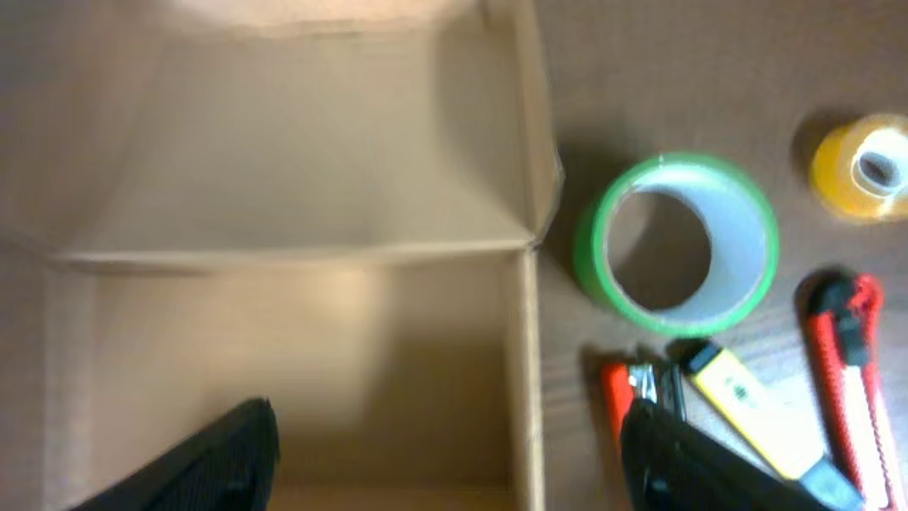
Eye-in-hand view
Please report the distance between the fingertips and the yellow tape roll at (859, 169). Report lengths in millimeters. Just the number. 288
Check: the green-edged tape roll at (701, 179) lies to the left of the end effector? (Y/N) N
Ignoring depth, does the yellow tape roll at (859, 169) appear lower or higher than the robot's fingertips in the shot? higher
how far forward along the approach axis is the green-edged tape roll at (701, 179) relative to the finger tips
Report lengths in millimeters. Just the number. 158
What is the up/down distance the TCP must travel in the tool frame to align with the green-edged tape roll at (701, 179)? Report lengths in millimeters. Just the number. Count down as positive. -4
